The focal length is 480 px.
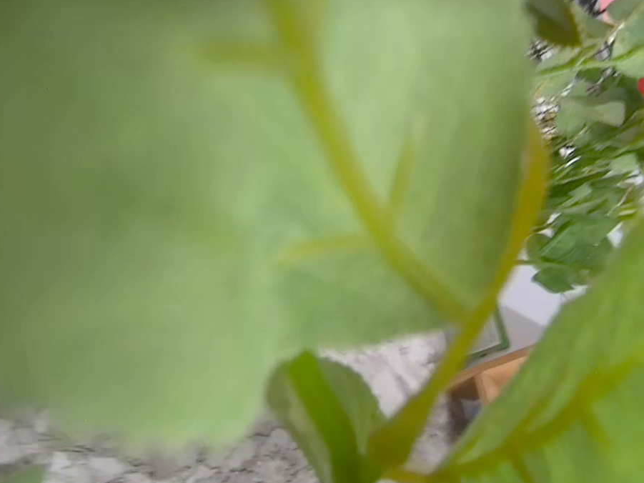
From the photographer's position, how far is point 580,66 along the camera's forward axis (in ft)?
1.033

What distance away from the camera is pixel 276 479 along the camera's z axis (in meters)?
0.408

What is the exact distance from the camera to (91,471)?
29.3 centimetres

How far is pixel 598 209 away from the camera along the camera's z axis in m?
0.460

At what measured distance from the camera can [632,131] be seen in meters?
0.417

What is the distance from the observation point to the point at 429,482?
0.295ft

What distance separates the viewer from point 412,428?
3.87 inches

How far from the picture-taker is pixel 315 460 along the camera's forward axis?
0.309ft

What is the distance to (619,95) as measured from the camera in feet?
1.227
